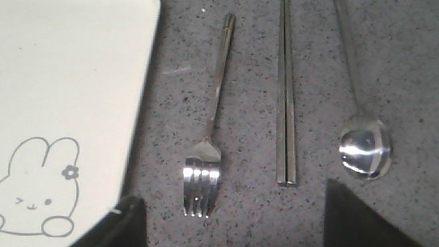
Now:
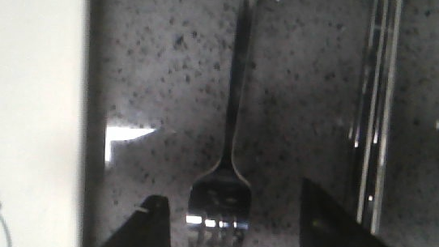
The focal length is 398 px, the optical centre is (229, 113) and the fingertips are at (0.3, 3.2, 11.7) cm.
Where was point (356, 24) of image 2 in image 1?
[272, 90]
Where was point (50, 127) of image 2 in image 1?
[115, 135]
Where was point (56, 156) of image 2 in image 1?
[115, 149]
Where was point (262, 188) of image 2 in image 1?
[228, 166]
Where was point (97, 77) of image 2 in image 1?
[143, 114]
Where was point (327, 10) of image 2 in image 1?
[258, 85]
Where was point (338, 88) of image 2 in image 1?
[266, 116]
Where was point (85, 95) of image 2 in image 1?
[137, 116]
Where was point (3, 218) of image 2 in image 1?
[77, 182]
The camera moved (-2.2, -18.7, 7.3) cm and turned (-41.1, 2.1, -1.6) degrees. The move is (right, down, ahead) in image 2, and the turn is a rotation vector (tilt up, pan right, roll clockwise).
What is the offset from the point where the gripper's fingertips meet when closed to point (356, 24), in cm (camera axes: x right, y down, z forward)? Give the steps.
In image 1: (272, 90)
Lens distortion: small
With the camera's turn undone = (272, 90) rotated by (41.1, -2.1, 1.6) degrees = (277, -274)
Shift in y = -274 - 24 = -298 px
Pixels from centre = -274 - 113 = -387 px
Depth = (focal length * move down - pixels from centre * move ahead) / shift = (398 * (-18.7) - (-387) * 7.3) / (-298) = (-7442.6 - (-2825.1)) / (-298) = -4617.5 / (-298) = 15.5 cm
Right of the camera = (x - centre x) * depth / focal length = (356 - 229) * 15.5 / 398 = 4.9 cm
Down from the camera = (y - centre y) * depth / focal length = (24 - 113) * 15.5 / 398 = -3.5 cm
Offset = (right, down, depth) - fingertips = (4.9, -3.5, 15.5) - (0.3, 3.2, 11.7) = (4.6, -6.7, 3.8) cm
Is that point where the fingertips would close? no
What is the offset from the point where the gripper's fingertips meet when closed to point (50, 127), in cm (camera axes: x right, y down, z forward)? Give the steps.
In image 1: (115, 135)
Lens distortion: small
With the camera's turn undone = (115, 135) rotated by (41.1, -2.1, 1.6) degrees = (69, -204)
Shift in y = -204 - 127 = -331 px
Pixels from centre = -204 - 113 = -317 px
Depth = (focal length * move down - pixels from centre * move ahead) / shift = (398 * (-18.7) - (-317) * 7.3) / (-331) = (-7442.6 - (-2314.1)) / (-331) = -5128.5 / (-331) = 15.5 cm
Right of the camera = (x - centre x) * depth / focal length = (50 - 229) * 15.5 / 398 = -7.0 cm
Down from the camera = (y - centre y) * depth / focal length = (127 - 113) * 15.5 / 398 = 0.5 cm
Offset = (right, down, depth) - fingertips = (-7.0, 0.5, 15.5) - (0.3, 3.2, 11.7) = (-7.3, -2.7, 3.8) cm
Is that point where the fingertips would close? no
